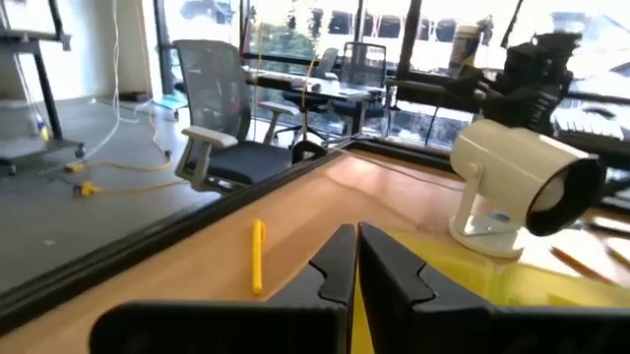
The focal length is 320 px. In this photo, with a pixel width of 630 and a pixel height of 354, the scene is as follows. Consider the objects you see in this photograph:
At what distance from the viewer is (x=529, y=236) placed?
0.49 m

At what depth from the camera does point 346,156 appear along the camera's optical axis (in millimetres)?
767

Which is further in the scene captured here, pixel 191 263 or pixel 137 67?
pixel 137 67

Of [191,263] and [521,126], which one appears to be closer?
[191,263]

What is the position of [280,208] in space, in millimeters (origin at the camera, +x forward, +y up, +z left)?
(507, -45, 60)

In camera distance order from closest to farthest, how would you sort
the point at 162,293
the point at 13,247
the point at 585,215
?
the point at 162,293, the point at 585,215, the point at 13,247

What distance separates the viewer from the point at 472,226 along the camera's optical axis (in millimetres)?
469

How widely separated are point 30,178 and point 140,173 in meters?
0.77

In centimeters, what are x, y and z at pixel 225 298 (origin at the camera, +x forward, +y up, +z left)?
(32.5, -12.1, 9.4)

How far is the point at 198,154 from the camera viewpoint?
1.59 m

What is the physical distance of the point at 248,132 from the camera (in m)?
2.06

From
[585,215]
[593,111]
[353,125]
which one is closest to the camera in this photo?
[585,215]

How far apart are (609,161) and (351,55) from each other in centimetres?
275.0

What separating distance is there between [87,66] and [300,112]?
3.46 m

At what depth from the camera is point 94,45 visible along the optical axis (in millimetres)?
4079

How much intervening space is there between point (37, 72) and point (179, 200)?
171.5 centimetres

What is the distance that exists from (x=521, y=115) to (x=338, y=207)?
0.30m

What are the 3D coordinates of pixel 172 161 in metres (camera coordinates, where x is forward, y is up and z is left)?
(2.985, 0.178, 1.364)

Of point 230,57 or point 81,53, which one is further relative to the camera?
point 81,53

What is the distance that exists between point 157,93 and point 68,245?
3.27 m

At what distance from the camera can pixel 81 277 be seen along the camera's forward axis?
1.032 feet

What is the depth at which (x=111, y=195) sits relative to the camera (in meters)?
2.33

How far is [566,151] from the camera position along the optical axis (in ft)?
1.17
